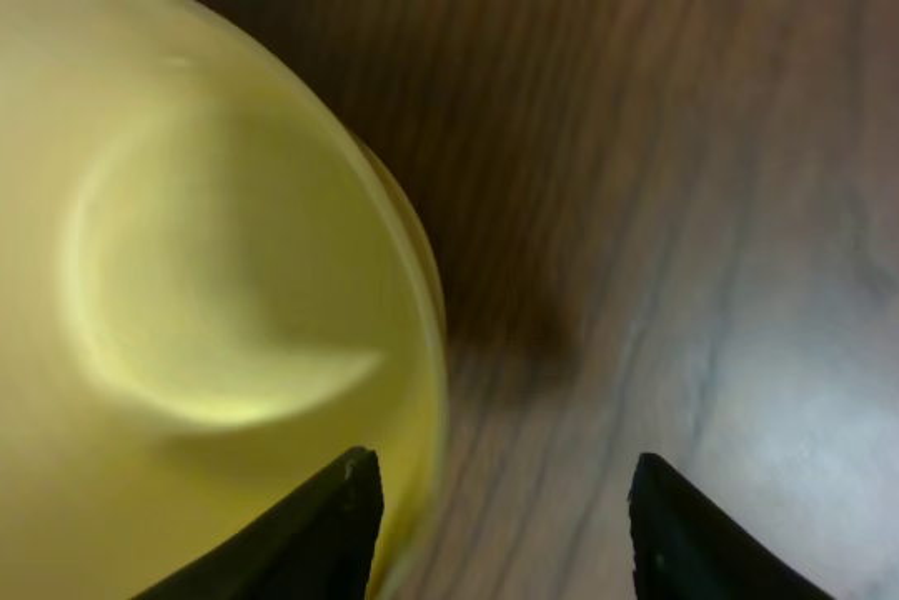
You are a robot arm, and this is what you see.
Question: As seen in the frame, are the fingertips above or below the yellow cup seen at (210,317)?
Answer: below

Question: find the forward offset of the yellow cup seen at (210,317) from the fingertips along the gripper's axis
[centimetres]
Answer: about 4.3 cm

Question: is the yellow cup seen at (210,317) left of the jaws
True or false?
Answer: true

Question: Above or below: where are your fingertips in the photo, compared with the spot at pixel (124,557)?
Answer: above

